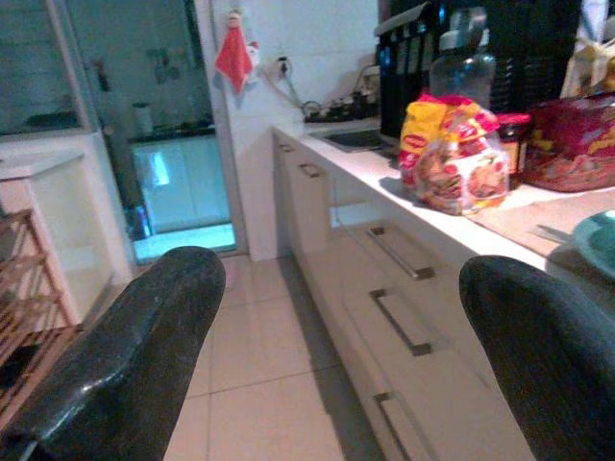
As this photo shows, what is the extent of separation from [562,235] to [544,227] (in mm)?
28

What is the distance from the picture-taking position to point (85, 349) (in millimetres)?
61

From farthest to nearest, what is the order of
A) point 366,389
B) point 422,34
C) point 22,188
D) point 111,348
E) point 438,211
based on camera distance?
point 22,188, point 366,389, point 422,34, point 438,211, point 111,348

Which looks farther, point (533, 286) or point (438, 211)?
point (438, 211)

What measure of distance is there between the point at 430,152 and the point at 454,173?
49mm

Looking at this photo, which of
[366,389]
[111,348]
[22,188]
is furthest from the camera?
[22,188]

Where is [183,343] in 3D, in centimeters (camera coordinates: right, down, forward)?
(-2.5, 2.2, 7.6)

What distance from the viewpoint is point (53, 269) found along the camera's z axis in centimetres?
143.3

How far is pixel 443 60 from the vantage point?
23.13 inches

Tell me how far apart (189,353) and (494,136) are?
521 mm

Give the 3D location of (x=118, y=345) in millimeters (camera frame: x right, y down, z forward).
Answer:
(-30, 18, 61)

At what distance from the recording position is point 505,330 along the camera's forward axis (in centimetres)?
8.1

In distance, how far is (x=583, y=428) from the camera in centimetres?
6.0

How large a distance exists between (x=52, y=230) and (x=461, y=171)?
1.482 m

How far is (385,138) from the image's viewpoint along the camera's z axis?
0.936 m

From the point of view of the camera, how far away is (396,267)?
62.7 cm

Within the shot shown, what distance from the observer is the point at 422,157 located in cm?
52.6

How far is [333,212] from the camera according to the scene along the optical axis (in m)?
0.965

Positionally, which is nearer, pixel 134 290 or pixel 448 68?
pixel 134 290

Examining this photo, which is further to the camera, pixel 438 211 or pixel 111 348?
pixel 438 211

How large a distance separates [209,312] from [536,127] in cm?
59.9

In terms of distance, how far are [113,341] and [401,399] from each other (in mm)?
751

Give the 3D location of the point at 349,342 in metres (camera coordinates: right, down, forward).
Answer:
(0.100, 0.305, 1.050)
